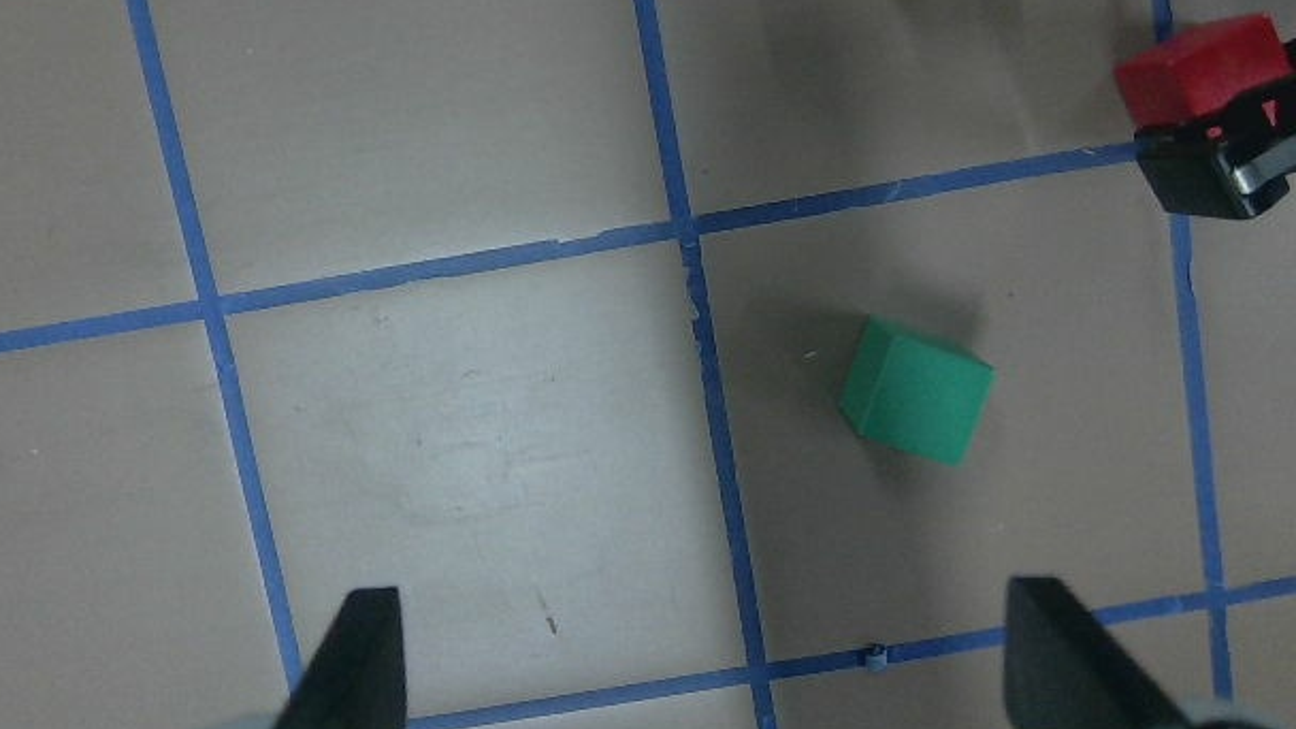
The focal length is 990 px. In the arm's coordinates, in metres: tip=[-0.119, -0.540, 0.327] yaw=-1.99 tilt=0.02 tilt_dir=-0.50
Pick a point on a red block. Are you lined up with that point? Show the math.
Red block: pixel (1194, 73)
Spot straight below the gripper: (648, 305)
Offset right in the image: about 0.236 m
Offset up in the image: about 0.103 m
Image right, in the arm's axes = (cos(yaw), sin(yaw)) = (cos(-1.99), sin(-1.99)) = (-0.407, -0.913)
Image up, in the arm's axes = (-sin(yaw), cos(yaw)) = (0.913, -0.407)
Move = offset right * image right + offset up * image up = 0.236 * (-0.407, -0.913) + 0.103 * (0.913, -0.407) = (-0.002, -0.257) m
Target = tip + move = (-0.119, -0.540) + (-0.002, -0.257) = (-0.121, -0.797) m
Length of the move = sqrt((-0.002)^2 + (-0.257)^2) = 0.257 m
Lined up (within 0.02 m)? 0.257 >= 0.02, so no
